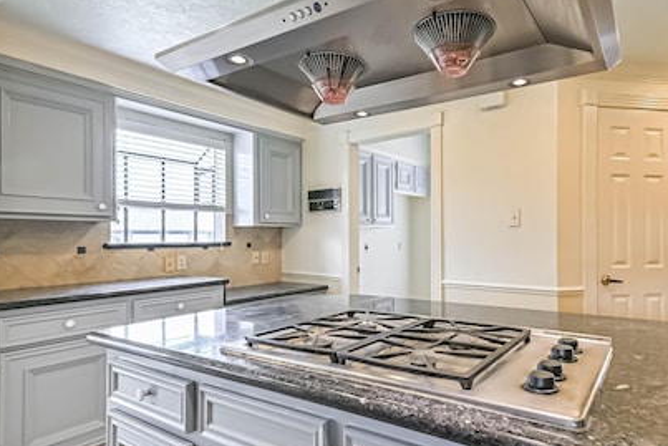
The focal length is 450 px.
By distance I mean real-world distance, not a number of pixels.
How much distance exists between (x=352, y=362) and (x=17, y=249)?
256 cm

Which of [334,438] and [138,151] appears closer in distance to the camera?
[334,438]

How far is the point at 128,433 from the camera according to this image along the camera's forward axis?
148 cm

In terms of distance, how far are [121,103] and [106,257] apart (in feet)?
3.34

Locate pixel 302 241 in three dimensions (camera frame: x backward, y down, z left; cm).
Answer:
(-418, 17, 26)

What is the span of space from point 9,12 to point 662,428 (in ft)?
9.90

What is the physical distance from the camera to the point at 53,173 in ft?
8.82

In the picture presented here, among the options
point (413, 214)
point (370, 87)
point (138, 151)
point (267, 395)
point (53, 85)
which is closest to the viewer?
point (267, 395)

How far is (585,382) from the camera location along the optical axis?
846 mm

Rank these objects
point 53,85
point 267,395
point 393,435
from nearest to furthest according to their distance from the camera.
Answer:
point 393,435 → point 267,395 → point 53,85

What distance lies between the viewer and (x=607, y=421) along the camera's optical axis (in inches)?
27.5

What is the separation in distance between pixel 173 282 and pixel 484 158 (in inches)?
88.1

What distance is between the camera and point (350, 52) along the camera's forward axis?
1265 millimetres

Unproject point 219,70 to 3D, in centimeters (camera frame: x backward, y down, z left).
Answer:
(-132, -42, 31)

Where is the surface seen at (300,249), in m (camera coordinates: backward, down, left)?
(-4.19, 0.24, 0.28)

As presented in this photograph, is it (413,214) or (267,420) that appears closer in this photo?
(267,420)

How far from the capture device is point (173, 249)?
3.56 metres

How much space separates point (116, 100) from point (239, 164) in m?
1.05

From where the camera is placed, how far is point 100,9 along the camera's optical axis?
2352 mm

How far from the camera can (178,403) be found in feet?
4.27

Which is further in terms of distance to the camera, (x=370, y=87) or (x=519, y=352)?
(x=370, y=87)

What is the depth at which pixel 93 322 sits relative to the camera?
2.62 metres

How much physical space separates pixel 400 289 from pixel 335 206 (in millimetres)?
1688
